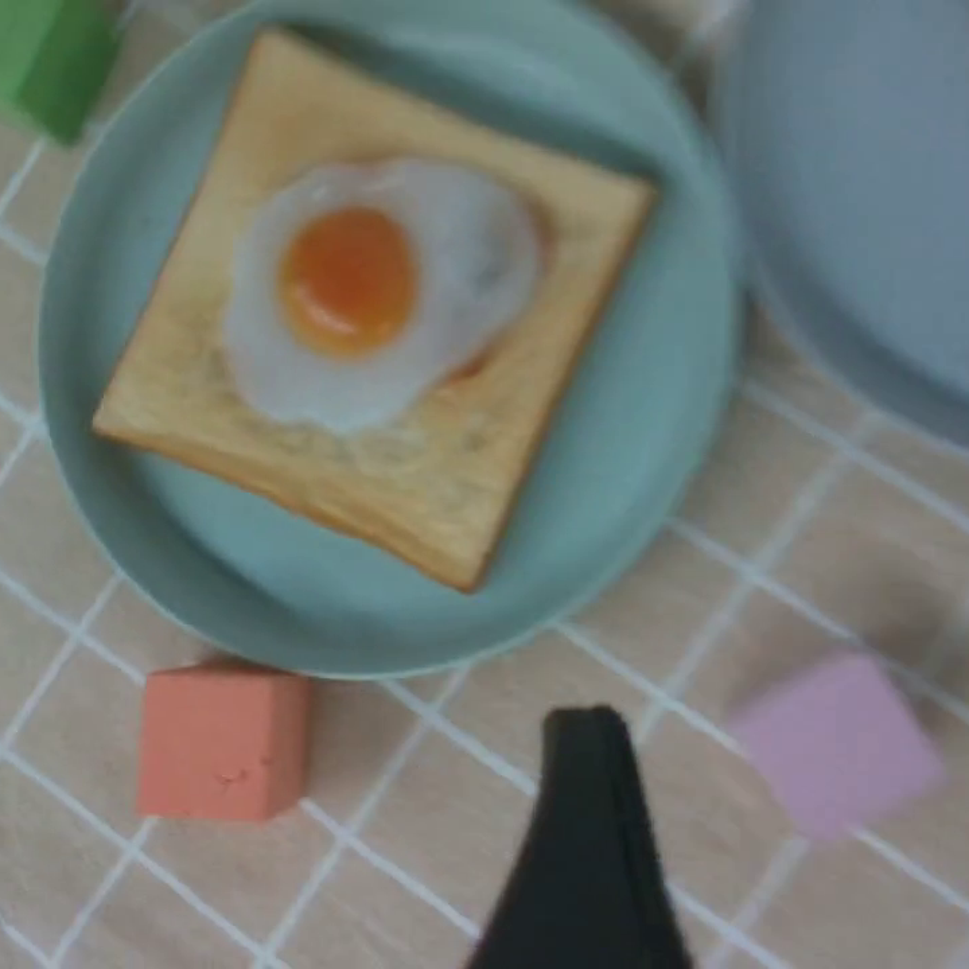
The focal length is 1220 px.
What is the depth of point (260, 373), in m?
0.328
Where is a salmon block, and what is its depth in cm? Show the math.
Location: (224, 744)
Opposite edges: (140, 735), (310, 746)
Size in pixels = √((310 - 140)² + (746 - 735)²) = 170 px
Actual size ≈ 4.7 cm
Distance from the camera = focal length · actual size / size in pixels = 1220 · 4.7 / 170 = 33.7 cm
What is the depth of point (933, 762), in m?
0.279
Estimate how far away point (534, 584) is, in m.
0.325
